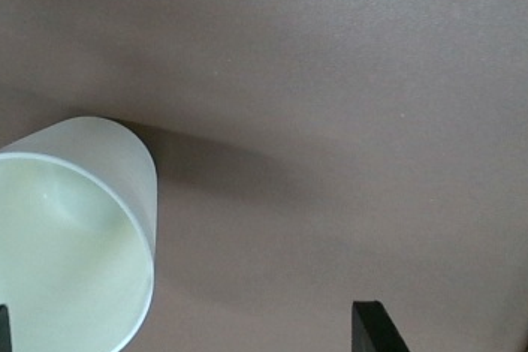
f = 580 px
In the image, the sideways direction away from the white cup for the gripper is right.
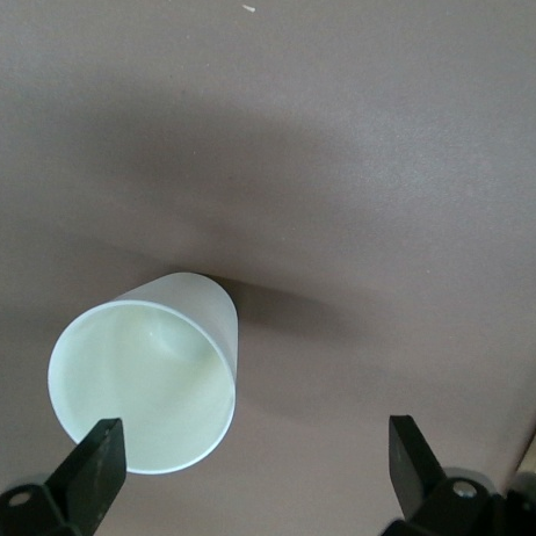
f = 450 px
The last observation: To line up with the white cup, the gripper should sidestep left.
